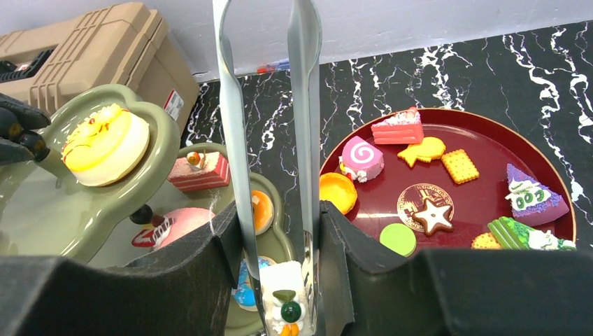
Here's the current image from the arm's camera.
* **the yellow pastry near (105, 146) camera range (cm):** 22.8
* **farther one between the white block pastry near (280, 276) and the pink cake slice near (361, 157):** pink cake slice
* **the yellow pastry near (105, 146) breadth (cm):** 6.3
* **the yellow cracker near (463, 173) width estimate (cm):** 3.4
